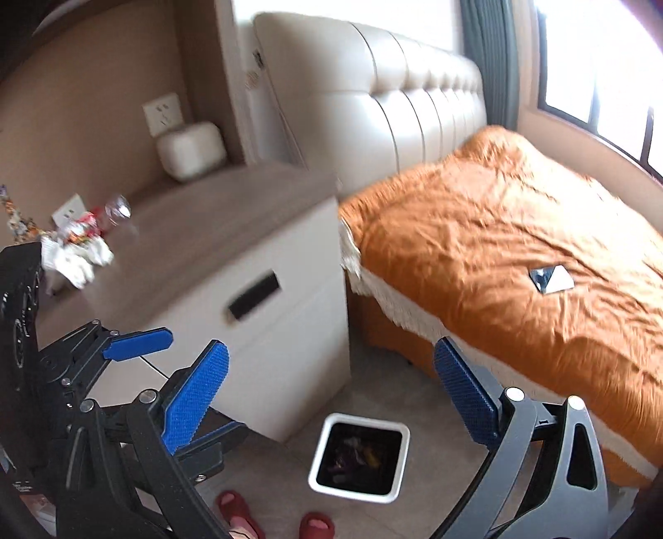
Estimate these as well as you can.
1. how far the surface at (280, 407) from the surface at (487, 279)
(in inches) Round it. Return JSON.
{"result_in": 23}
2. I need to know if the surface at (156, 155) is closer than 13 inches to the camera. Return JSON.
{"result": false}
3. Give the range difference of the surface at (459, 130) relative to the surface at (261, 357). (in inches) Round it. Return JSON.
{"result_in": 25}
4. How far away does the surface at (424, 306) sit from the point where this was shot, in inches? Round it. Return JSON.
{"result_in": 22}
